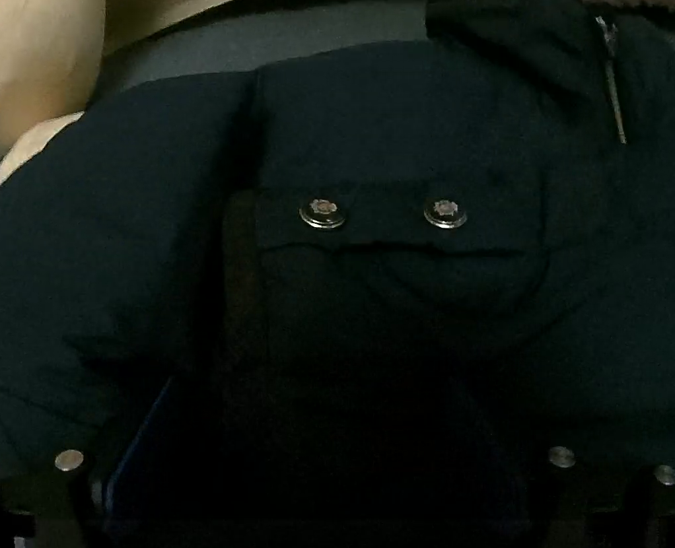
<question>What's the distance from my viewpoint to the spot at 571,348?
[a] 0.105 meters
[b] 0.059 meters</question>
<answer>a</answer>
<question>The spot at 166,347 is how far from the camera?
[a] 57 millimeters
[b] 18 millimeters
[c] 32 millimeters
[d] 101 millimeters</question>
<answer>d</answer>
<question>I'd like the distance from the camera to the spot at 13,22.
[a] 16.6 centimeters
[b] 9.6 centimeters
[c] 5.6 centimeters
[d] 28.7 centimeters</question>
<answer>a</answer>
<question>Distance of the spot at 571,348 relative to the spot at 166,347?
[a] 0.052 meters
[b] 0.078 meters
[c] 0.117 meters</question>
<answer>c</answer>
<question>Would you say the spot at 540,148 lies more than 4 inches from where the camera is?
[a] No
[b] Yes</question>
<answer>b</answer>
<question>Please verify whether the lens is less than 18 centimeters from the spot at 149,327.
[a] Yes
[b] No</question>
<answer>a</answer>
